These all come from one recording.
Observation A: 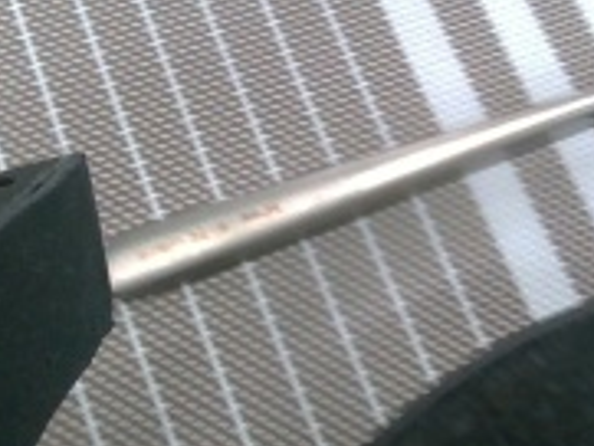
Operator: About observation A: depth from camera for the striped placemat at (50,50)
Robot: I'd estimate 16.6 cm.
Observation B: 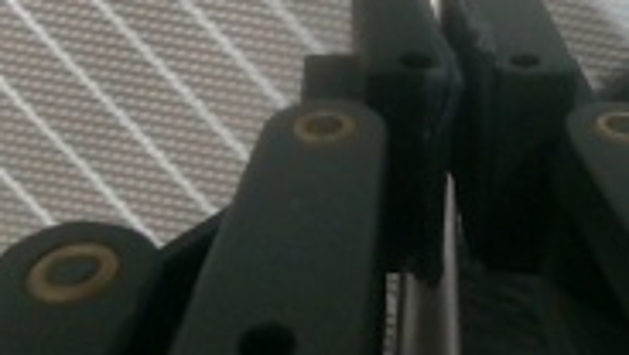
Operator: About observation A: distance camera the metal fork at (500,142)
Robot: Maybe 15.5 cm.
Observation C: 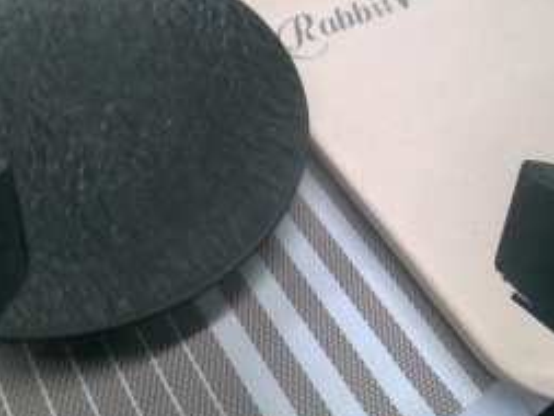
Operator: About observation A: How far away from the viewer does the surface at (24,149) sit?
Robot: Its depth is about 15.9 cm.
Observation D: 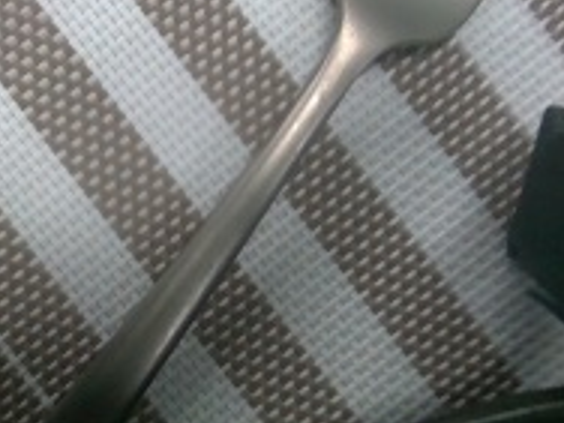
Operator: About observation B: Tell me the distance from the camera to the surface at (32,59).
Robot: About 15.3 cm.
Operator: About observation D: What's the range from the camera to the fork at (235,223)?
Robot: Looks like 9.3 cm.
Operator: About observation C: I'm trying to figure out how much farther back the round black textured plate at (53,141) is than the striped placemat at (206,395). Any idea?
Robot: 3.0 cm, approximately.
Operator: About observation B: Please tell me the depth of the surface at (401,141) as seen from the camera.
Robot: That's 9.0 cm.
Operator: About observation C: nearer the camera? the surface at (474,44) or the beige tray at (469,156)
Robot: The beige tray at (469,156) is the nearer one.
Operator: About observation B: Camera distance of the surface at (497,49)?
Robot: About 8.7 cm from the camera.
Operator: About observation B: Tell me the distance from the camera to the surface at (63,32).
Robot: 15.2 cm from the camera.
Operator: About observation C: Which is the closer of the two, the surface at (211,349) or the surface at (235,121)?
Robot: The surface at (211,349) is the nearer one.
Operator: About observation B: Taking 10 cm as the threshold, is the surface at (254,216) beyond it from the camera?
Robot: no
